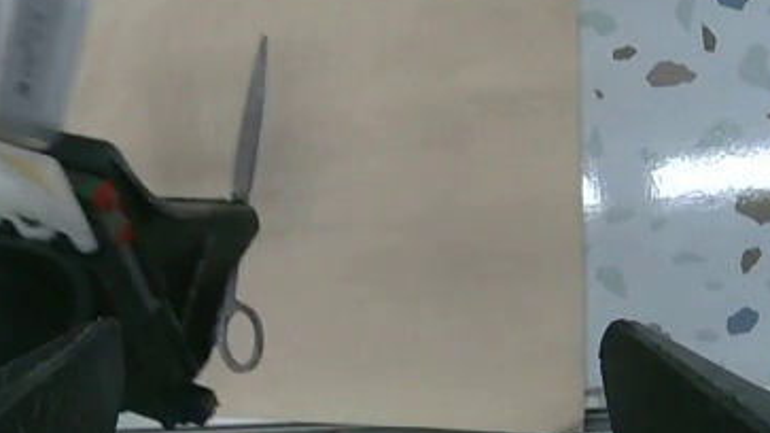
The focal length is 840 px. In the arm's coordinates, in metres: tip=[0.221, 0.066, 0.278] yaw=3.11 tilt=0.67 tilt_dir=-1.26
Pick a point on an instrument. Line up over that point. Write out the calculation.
Instrument: pixel (251, 126)
Going straight down, the gripper lands at: (512, 137)
Gap right in the picture: about -0.132 m
Gap up in the picture: about 0.001 m
Picture right, in the arm's axes = (cos(yaw), sin(yaw)) = (cos(3.11), sin(3.11)) = (-1.000, 0.032)
Picture up, in the arm's axes = (-sin(yaw), cos(yaw)) = (-0.032, -1.000)
Move = gap right * picture right + gap up * picture up = -0.132 * (-1.000, 0.032) + 0.001 * (-0.032, -1.000) = (0.132, -0.005) m
Goal = tip + move = (0.221, 0.066) + (0.132, -0.005) = (0.353, 0.061) m
Distance to move = sqrt(0.132^2 + (-0.005)^2) = 0.132 m
Already lined up (within 0.02 m)? 0.132 >= 0.02, so no
